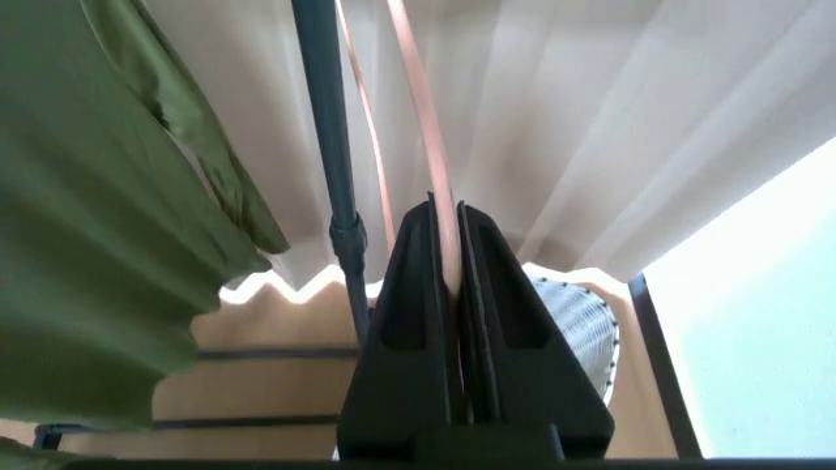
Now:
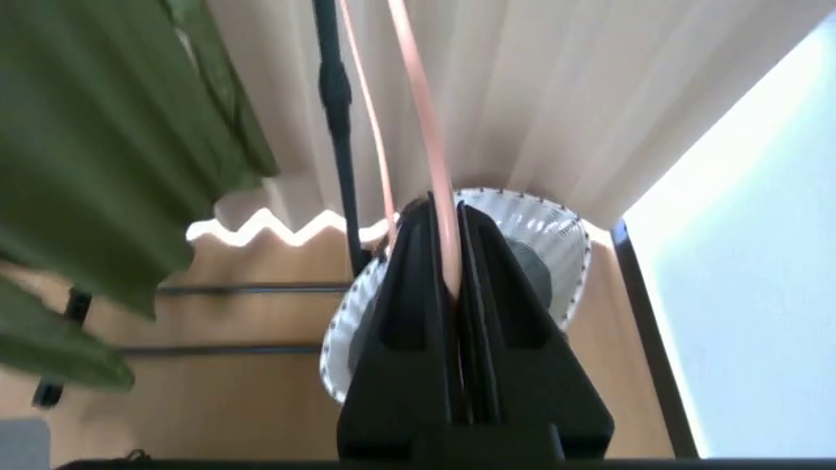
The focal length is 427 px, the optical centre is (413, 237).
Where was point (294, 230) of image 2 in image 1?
[297, 287]
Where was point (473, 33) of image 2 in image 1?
[497, 109]
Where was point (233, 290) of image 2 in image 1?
[237, 355]
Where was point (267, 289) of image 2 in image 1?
[271, 353]
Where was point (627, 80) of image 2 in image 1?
[659, 152]
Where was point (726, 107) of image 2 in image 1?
[763, 178]
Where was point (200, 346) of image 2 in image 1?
[201, 418]
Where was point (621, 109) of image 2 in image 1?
[649, 177]
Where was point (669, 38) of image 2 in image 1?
[708, 115]
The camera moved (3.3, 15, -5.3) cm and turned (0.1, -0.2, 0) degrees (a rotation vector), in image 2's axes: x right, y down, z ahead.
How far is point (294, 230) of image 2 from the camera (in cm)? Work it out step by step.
In image 1: (297, 287)
Lens distortion: small
Without the rotation = (297, 287) rotated by (-0.1, 0.2, 0) degrees = (299, 288)
Disparity in y = 288 − 230 = 58 px
Pixels from centre = 288 − 237 = 51 px
Depth = (focal length × move down − pixels from centre × move ahead) ÷ disparity = (427 × 15 − 51 × (-5.3)) ÷ 58 = (6405 − (-270.3)) ÷ 58 = 6675.3 ÷ 58 = 115.1 cm
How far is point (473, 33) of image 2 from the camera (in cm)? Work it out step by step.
In image 1: (497, 109)
Lens distortion: small
Without the rotation = (497, 109) rotated by (-0.1, 0.2, 0) degrees = (499, 110)
Disparity in y = 110 − 33 = 77 px
Pixels from centre = 110 − 237 = -127 px
Depth = (focal length × move down − pixels from centre × move ahead) ÷ disparity = (427 × 15 − (-127) × (-5.3)) ÷ 77 = (6405 − 673.1) ÷ 77 = 5731.9 ÷ 77 = 74.4 cm
